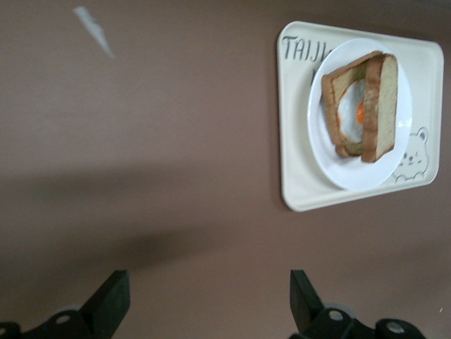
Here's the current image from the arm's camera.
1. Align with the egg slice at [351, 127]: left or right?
Right.
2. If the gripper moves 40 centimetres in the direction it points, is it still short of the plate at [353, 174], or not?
No.
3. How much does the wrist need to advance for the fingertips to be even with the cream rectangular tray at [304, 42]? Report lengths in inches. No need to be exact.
Around 10 inches.
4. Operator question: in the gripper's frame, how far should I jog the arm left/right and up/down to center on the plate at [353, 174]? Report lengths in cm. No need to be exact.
Right: 21 centimetres, up: 3 centimetres.
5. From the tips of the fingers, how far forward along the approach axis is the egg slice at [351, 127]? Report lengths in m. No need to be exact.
Around 0.24 metres.
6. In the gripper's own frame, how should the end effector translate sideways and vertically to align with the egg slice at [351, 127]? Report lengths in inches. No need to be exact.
Right: 7 inches, up: 4 inches.
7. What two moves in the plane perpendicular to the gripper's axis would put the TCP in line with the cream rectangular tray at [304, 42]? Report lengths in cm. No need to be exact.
Right: 12 centimetres, up: 23 centimetres.
